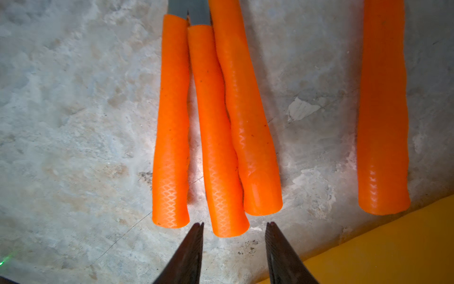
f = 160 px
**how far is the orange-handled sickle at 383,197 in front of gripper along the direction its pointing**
Roughly 1.7 centimeters.

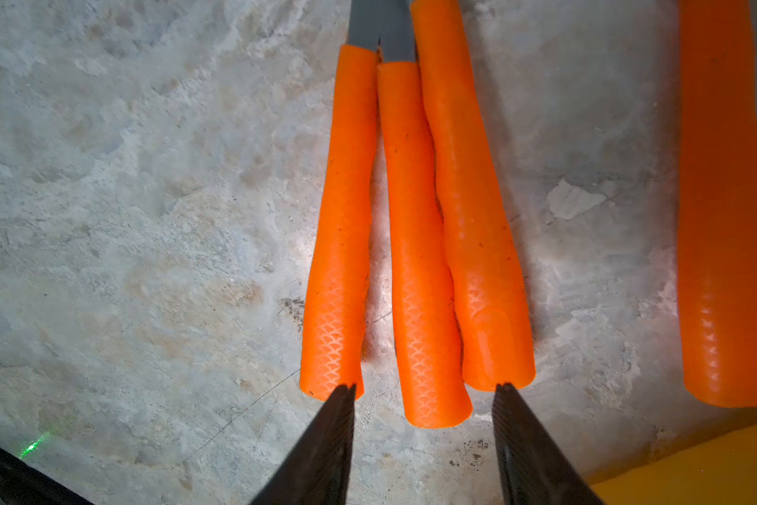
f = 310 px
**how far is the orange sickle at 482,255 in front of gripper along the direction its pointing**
Roughly 3.8 centimeters.

